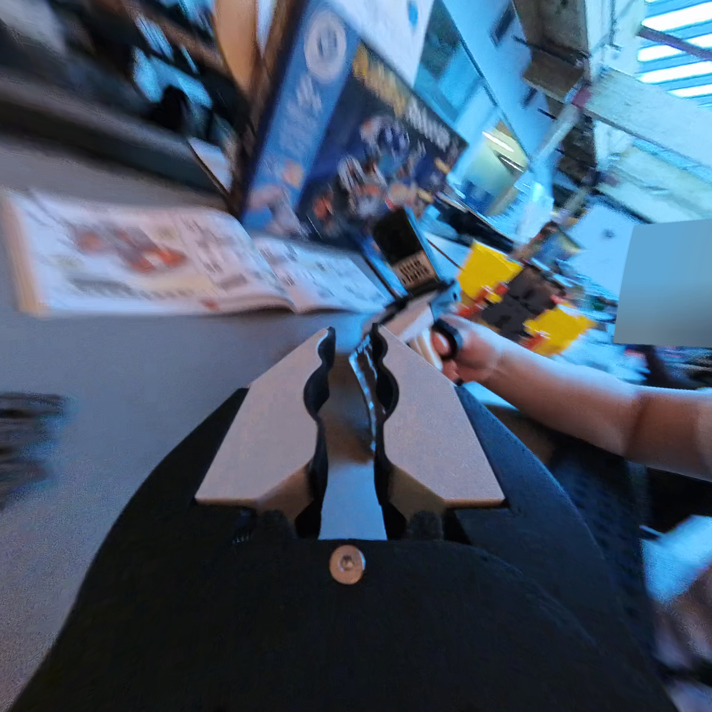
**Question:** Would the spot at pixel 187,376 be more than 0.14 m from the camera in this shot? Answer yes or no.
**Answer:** Yes.

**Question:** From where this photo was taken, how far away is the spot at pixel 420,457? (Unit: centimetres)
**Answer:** 7.3 cm.

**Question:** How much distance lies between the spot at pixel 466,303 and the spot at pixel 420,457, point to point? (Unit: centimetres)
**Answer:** 65.4 cm.

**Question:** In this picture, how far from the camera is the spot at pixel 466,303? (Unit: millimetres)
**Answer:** 668 mm.

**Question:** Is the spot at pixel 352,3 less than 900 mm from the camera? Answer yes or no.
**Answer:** Yes.

